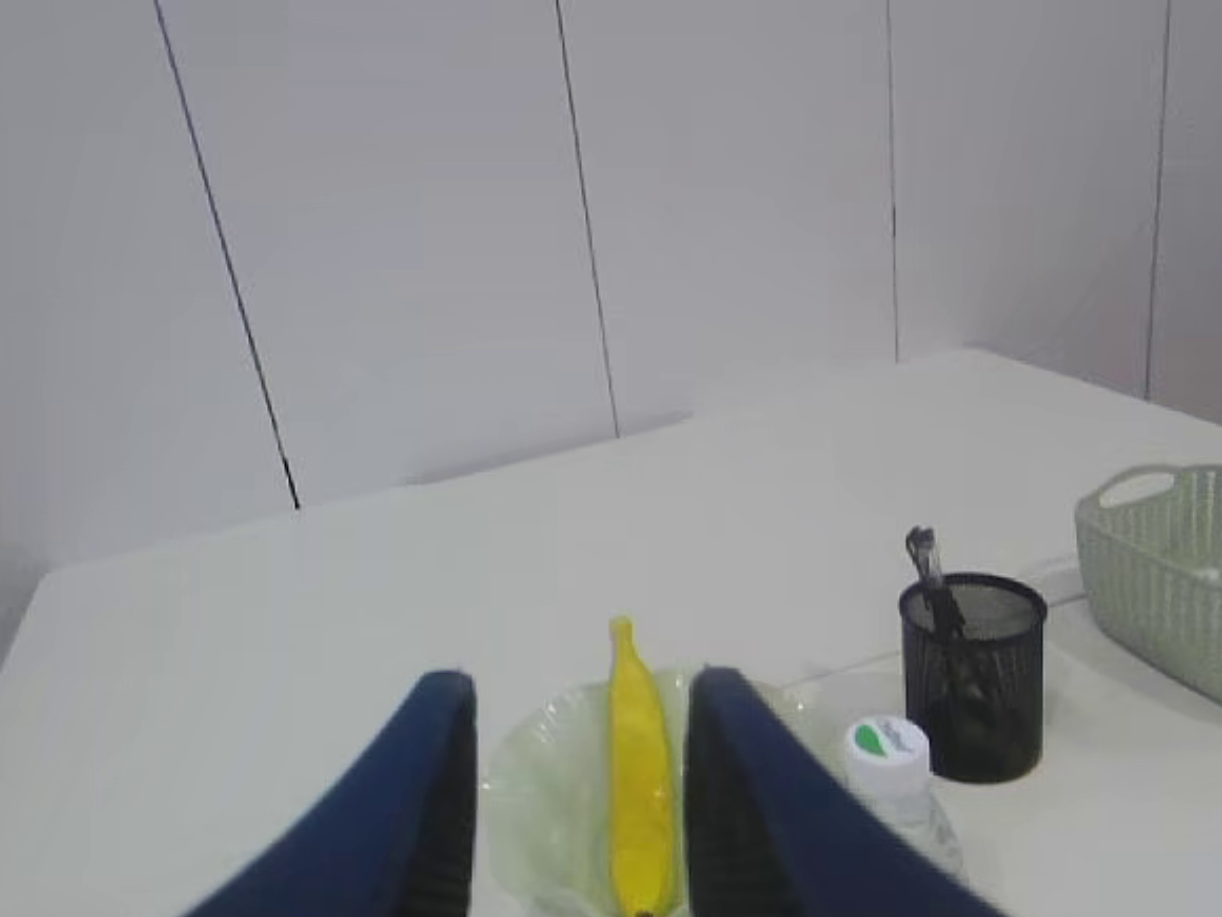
If this photo were rotated 180 degrees, which side would the bottle cap at (883, 747) be on, left or right?
[A] left
[B] right
Answer: A
If the photo were mistakenly rotated 180 degrees and then flipped left-to-right, which side of centre would the basket at (1164, 532) be on, right or left?
[A] right
[B] left
Answer: A
A rope from the camera is just long enough to reach the bottle cap at (883, 747). Would it reach the banana too?
[A] no
[B] yes
Answer: A
Is the banana's center x pixel coordinate less than the bottle cap at (883, 747)'s?
[A] yes
[B] no
Answer: A
First claim: the banana is closer to the camera than the bottle cap at (883, 747). Second claim: the bottle cap at (883, 747) is closer to the camera than the banana. Which should be rejected, the first claim or the second claim?
[A] the first claim
[B] the second claim
Answer: A
